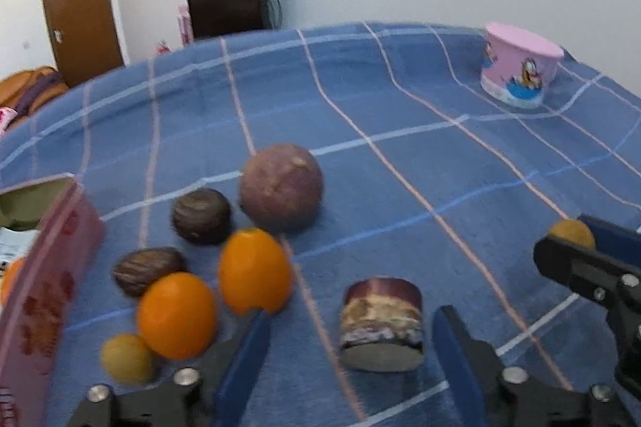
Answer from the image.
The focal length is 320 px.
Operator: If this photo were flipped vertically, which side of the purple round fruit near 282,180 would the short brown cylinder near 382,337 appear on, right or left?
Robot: right
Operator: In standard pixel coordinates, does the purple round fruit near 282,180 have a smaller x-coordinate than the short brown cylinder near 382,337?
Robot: yes
